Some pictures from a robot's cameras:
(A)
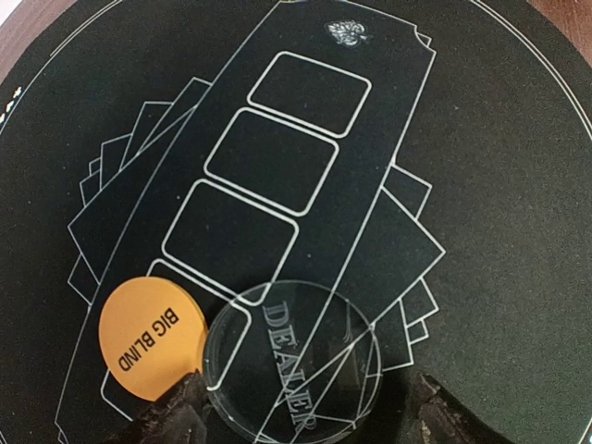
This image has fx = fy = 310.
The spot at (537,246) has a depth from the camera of 10.6 cm.
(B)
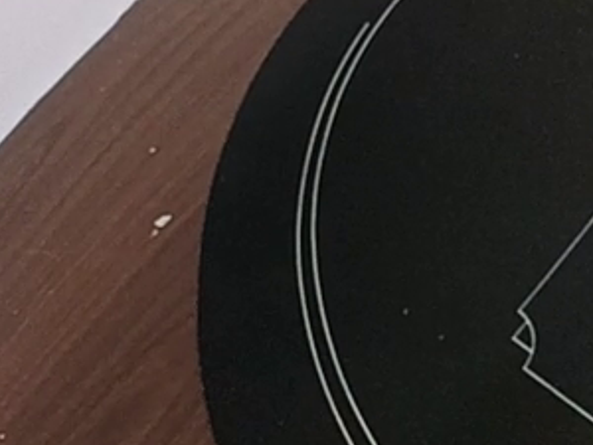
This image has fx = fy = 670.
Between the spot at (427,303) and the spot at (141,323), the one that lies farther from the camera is the spot at (141,323).
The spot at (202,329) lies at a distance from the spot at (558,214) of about 14.1 cm.
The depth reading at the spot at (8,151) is 40.0 cm.
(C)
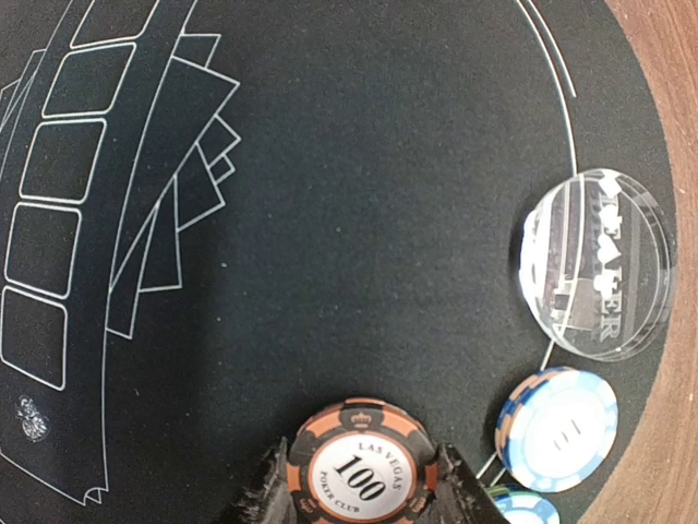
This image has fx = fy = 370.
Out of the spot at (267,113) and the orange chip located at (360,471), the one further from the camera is the spot at (267,113).
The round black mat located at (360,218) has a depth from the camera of 10.4 cm.
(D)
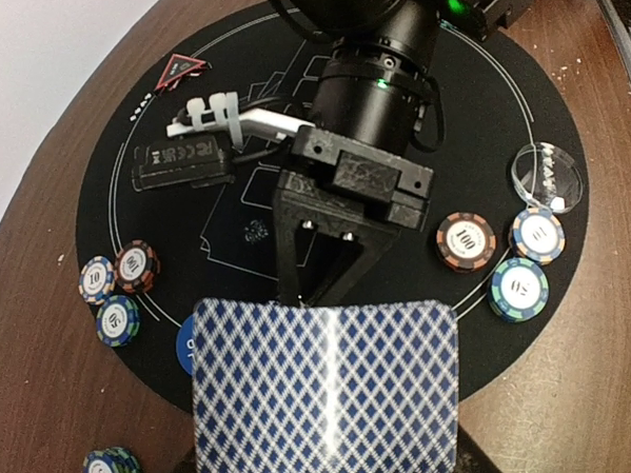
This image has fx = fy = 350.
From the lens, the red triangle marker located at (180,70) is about 34.6 cm away.
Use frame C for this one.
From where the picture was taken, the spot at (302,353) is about 10.3 cm away.
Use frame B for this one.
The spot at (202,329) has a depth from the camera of 25.9 cm.
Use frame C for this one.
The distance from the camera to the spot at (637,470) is 10.1 cm.
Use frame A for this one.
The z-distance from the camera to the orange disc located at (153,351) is 10.2 cm.
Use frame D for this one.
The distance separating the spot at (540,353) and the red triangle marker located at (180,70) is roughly 42.3 cm.
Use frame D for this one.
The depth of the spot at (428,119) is 27.0 cm.
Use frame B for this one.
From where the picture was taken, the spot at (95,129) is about 36.6 cm away.
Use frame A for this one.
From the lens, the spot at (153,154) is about 12.1 cm away.
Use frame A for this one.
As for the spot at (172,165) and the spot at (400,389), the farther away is the spot at (172,165).
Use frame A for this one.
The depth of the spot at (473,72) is 12.4 cm.
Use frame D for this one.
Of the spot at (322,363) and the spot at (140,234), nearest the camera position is the spot at (322,363).
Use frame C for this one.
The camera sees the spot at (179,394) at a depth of 10.2 cm.
